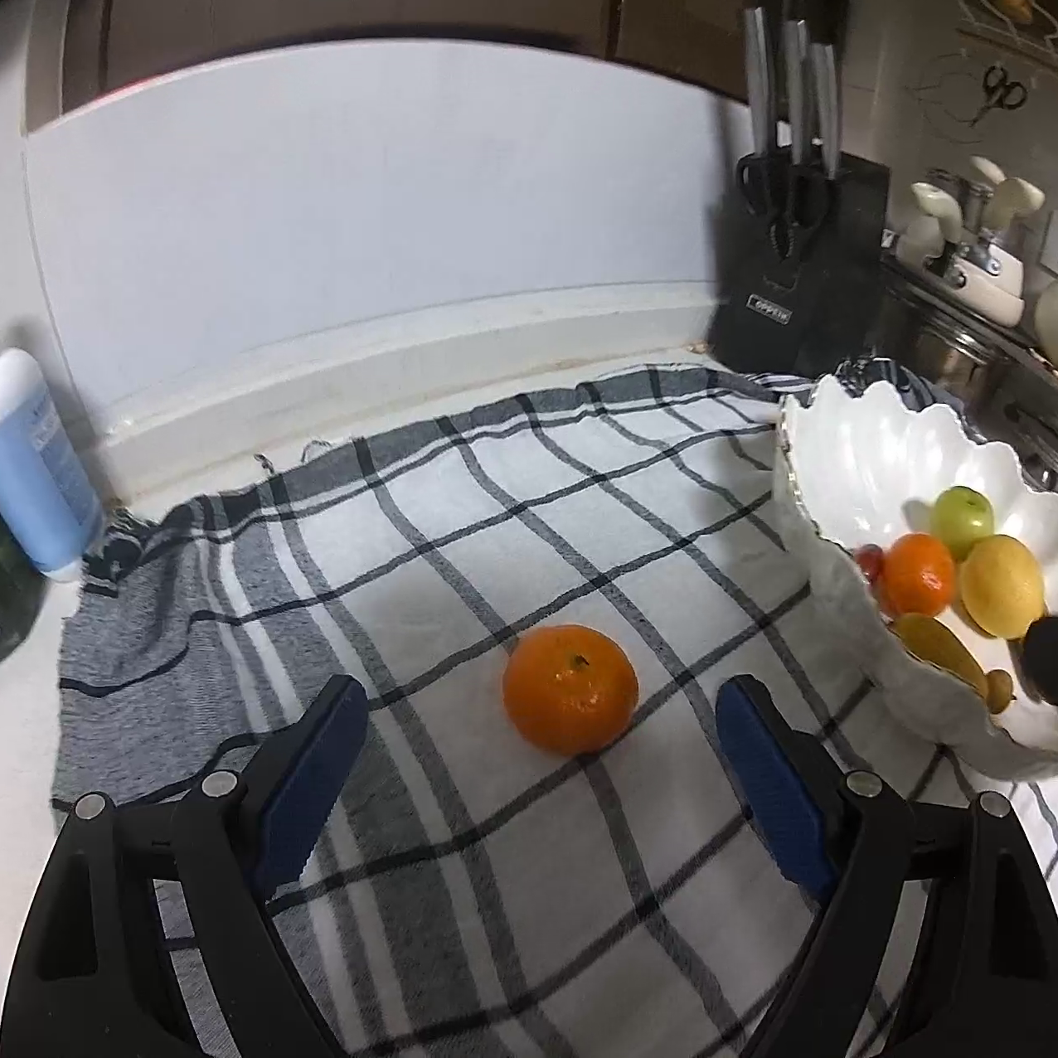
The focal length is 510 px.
* **the green apple at (960,516) ↔ the white scalloped bowl at (863,468) distance (mm):** 75
* **the orange at (569,681) grasp width (mm):** 46
* **Euclidean distance the checked cloth at (490,895) to the orange at (569,681) (mm):** 79
